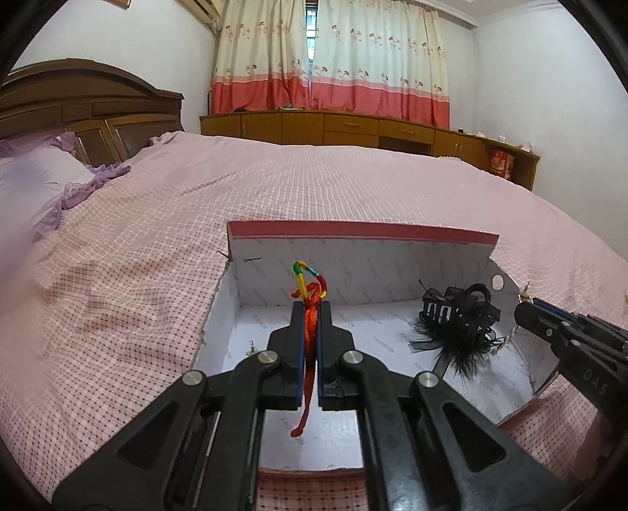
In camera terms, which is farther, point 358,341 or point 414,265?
point 414,265

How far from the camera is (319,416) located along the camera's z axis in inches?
5.09

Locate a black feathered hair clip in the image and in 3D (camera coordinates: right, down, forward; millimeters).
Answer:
(457, 322), at (128, 62, 175)

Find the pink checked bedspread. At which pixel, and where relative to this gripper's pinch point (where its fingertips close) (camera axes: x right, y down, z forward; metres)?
(137, 295), offset (-0.181, 0.011, 0.072)

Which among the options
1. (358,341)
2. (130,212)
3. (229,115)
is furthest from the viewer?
(229,115)

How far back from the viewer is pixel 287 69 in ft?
5.950

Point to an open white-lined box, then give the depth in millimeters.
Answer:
(353, 259), 209 millimeters

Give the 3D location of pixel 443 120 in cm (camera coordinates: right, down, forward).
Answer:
(144.0, -141.0, 205.3)

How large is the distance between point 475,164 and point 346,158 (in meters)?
1.803

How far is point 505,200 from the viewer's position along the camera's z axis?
598mm

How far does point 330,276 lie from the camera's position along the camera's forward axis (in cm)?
21.6

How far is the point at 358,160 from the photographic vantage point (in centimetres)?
86.3

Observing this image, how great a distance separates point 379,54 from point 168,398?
9.425ft

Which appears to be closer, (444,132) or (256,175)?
(256,175)

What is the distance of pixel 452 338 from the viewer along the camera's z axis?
17.5 cm

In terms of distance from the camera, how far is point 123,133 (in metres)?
0.758

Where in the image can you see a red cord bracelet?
(310, 299)

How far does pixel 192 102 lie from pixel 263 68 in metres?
0.760

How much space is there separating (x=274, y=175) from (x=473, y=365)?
611 mm

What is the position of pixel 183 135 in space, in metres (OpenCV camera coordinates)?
(-0.643, -0.589, 1.003)

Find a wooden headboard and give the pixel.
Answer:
(79, 102)

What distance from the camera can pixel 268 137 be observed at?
1.955m
